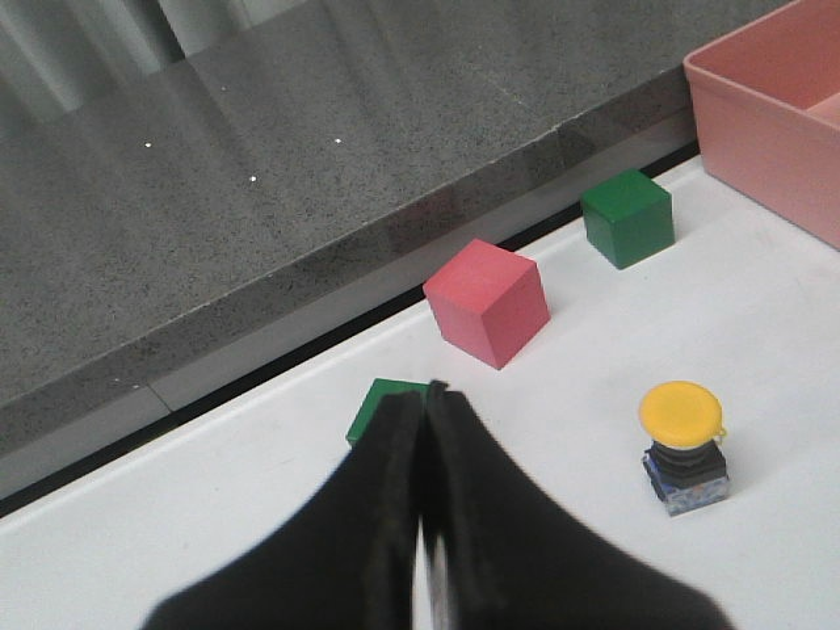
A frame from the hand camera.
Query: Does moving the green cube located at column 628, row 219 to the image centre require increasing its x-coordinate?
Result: no
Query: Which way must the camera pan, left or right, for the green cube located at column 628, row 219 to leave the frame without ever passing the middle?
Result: left
